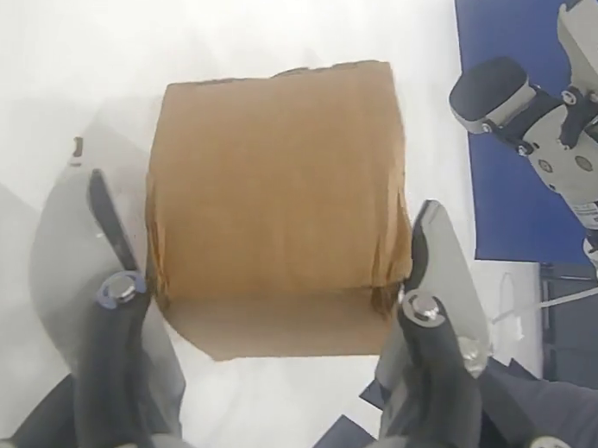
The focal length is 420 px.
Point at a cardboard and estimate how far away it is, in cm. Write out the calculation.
Position in the image: (280, 230)
Opposite edges: (147, 221), (405, 205)
Size in pixels = sqrt((405 - 147)^2 + (221 - 205)^2) = 258 px
Actual size: about 6.8 cm
Distance from the camera = focal length * actual size / size in pixels = 420 * 6.8 / 258 = 11.1 cm
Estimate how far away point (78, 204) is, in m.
0.10
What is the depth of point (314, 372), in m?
0.28
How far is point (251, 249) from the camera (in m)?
0.10
